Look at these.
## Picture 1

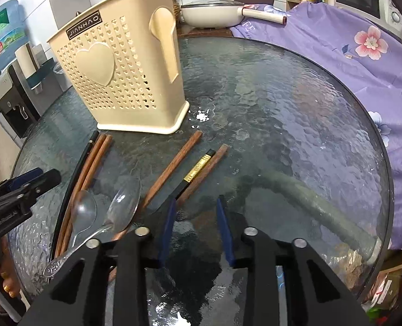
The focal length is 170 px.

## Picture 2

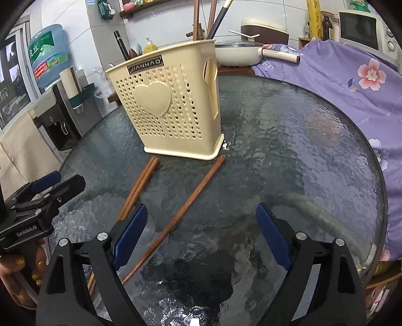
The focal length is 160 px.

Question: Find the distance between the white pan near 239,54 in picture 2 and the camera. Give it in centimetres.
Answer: Roughly 55.2 centimetres

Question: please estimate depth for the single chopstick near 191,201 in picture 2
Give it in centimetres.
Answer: Roughly 17.3 centimetres

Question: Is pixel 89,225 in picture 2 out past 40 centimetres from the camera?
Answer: No

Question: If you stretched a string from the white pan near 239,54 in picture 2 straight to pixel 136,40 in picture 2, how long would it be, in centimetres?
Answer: Roughly 83.1 centimetres

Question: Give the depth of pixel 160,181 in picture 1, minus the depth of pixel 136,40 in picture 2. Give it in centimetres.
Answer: -66.8 centimetres

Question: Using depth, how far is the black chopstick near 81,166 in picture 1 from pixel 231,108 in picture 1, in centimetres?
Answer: Roughly 20.7 centimetres

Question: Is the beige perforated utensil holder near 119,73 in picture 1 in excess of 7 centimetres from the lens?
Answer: Yes

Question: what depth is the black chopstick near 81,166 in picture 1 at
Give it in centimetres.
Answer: Roughly 17.1 centimetres

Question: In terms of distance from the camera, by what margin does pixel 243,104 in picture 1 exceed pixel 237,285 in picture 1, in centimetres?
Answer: Roughly 11.2 centimetres

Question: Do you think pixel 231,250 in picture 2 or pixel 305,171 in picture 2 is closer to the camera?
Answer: Pixel 231,250 in picture 2

